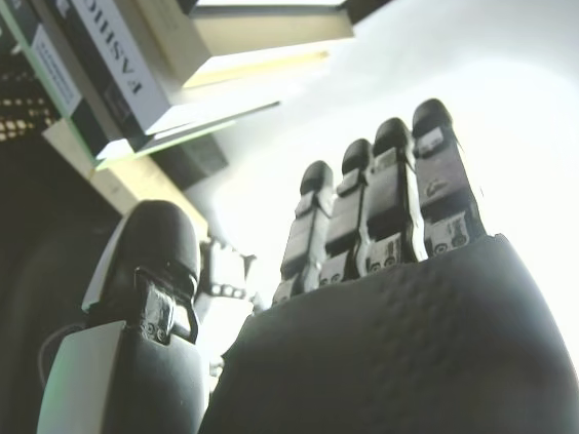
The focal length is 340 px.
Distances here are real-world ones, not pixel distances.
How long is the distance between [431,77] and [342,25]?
0.494ft

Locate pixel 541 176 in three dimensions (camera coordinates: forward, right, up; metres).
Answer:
(0.336, 0.259, 0.042)

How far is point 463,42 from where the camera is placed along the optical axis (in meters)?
0.329

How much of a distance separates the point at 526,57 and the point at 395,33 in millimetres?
127

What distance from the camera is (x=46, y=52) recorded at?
0.730 feet

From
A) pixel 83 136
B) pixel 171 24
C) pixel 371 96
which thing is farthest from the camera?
pixel 371 96

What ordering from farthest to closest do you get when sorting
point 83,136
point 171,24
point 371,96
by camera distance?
1. point 371,96
2. point 83,136
3. point 171,24

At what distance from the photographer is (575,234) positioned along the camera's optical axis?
338 millimetres

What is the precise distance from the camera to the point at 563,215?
0.338 metres

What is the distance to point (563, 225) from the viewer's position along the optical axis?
0.342 meters

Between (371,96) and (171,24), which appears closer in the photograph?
(171,24)

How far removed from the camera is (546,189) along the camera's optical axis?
338 millimetres

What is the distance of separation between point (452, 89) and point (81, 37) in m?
0.322

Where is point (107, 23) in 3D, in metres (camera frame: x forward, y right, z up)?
(0.180, -0.091, 0.097)

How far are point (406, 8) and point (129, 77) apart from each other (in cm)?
29.0

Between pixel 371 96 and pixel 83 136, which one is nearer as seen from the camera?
pixel 83 136

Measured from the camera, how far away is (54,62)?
0.221m

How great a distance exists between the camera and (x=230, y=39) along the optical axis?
0.177 m

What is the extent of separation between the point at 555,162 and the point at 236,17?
327mm

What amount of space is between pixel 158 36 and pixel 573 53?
333mm

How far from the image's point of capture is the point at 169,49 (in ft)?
0.583

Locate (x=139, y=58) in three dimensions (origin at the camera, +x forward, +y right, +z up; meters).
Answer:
(0.177, -0.074, 0.078)
